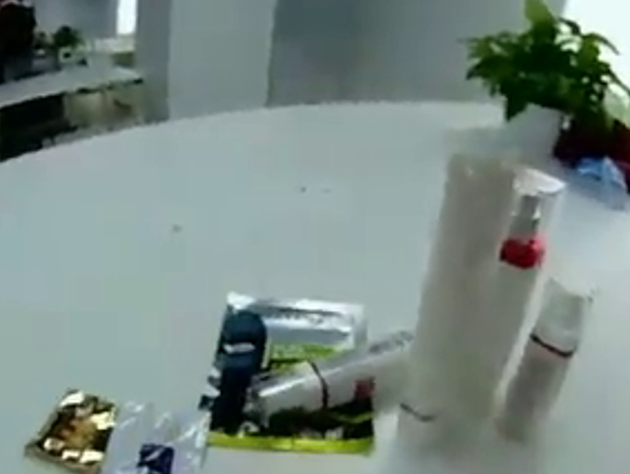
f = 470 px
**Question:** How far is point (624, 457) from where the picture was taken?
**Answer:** 0.255 meters

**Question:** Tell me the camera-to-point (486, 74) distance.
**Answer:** 1.009 meters

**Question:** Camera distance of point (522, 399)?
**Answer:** 0.260 meters

